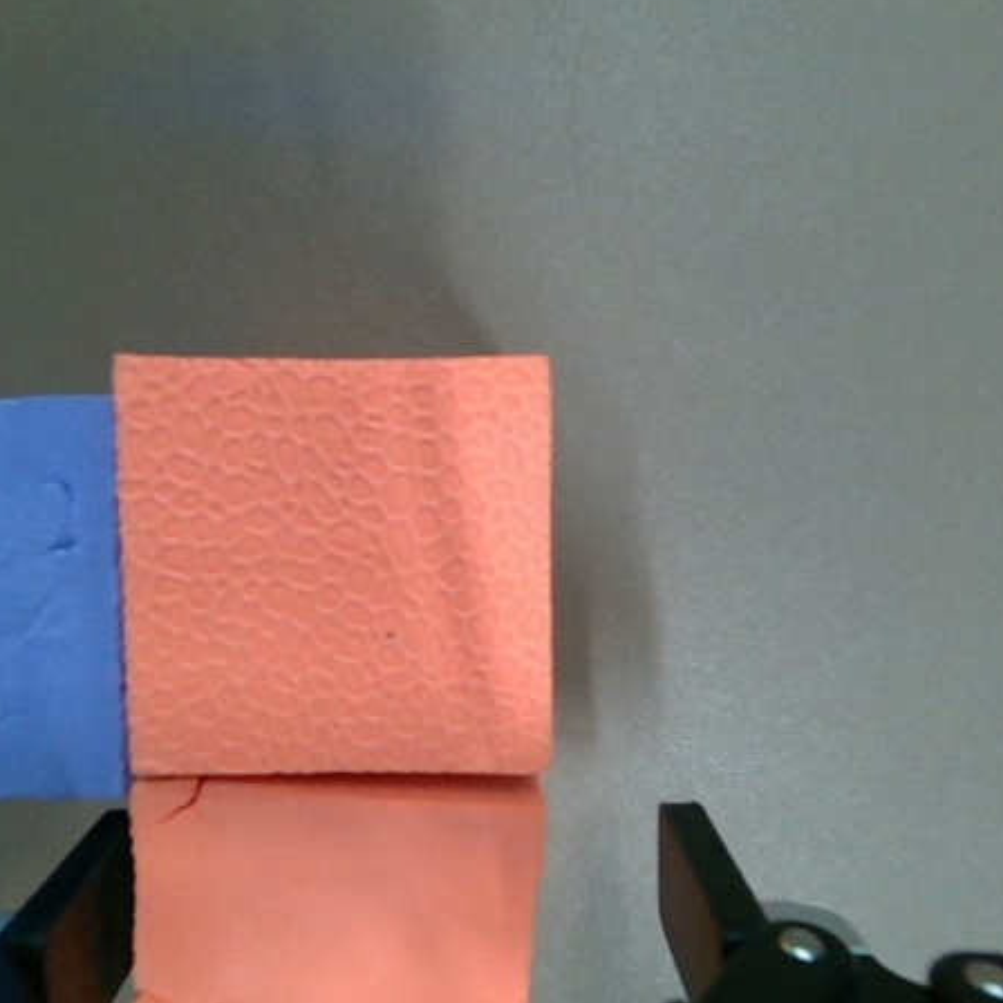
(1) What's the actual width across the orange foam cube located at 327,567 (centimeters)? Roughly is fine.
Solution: Around 6 cm
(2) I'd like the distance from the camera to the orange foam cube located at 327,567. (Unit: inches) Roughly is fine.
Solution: Around 5 in
